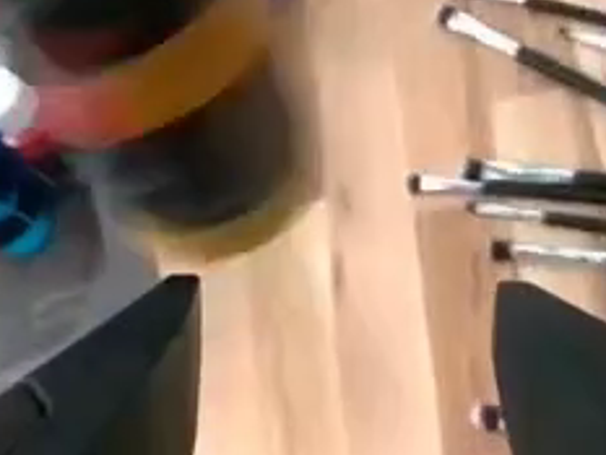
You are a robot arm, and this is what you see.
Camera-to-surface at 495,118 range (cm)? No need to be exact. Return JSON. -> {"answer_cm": 41}
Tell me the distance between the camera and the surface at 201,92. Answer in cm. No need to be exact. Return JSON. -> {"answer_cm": 10}
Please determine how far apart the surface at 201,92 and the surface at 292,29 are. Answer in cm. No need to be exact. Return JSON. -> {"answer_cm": 39}
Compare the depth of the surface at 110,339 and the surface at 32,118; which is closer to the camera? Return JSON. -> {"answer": "surface at 110,339"}
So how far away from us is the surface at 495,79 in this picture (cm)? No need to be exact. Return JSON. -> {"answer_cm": 42}
